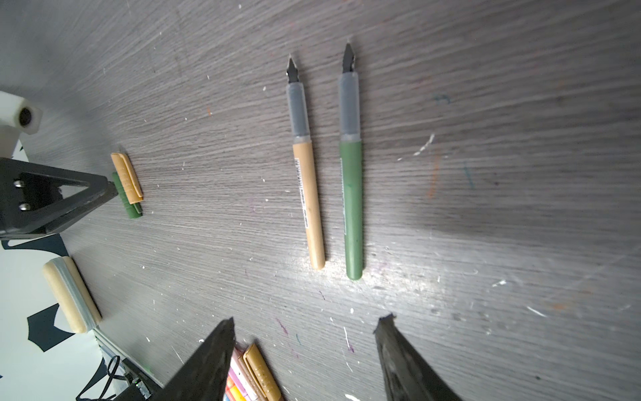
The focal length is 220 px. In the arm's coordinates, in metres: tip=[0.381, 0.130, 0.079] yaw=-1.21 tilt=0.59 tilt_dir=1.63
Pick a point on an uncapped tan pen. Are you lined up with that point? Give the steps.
Uncapped tan pen: pixel (309, 205)
Going straight down, the gripper lands at: (353, 264)
Gap right in the picture: about -0.029 m
Gap up in the picture: about 0.032 m
Picture right, in the arm's axes = (cos(yaw), sin(yaw)) = (cos(-1.21), sin(-1.21)) = (0.353, -0.936)
Picture up, in the arm's axes = (-sin(yaw), cos(yaw)) = (0.936, 0.353)
Move = gap right * picture right + gap up * picture up = -0.029 * (0.353, -0.936) + 0.032 * (0.936, 0.353) = (0.020, 0.038) m
Goal = tip + move = (0.381, 0.130) + (0.020, 0.038) = (0.401, 0.168) m
Distance to move = sqrt(0.020^2 + 0.038^2) = 0.043 m
Lined up (within 0.02 m)? 0.043 >= 0.02, so no
